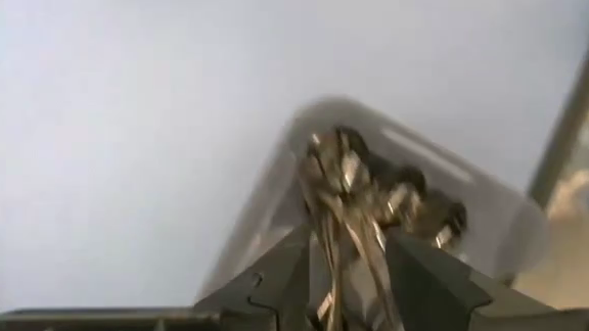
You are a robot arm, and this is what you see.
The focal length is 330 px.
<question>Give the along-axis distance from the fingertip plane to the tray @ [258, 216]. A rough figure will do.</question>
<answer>The approach depth from the fingertips to the tray @ [258, 216] is about 12 cm.</answer>
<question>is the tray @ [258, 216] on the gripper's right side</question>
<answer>no</answer>
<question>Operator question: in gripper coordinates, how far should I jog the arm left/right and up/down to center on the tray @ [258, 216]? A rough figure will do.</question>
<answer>To line the gripper up with the tray @ [258, 216] in its own frame, it should move 5 cm to the left and 5 cm down.</answer>
